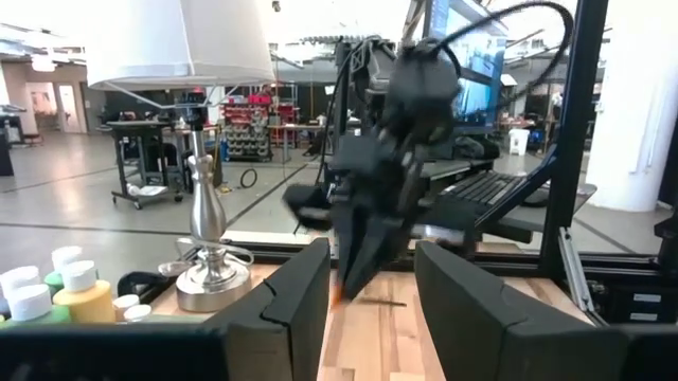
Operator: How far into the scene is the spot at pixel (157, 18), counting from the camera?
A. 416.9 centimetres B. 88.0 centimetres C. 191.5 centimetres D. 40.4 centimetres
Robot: D.
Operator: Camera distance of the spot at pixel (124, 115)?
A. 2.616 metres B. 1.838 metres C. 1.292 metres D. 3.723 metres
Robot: D.
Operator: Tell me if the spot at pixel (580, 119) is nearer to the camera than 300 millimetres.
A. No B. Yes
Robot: A.
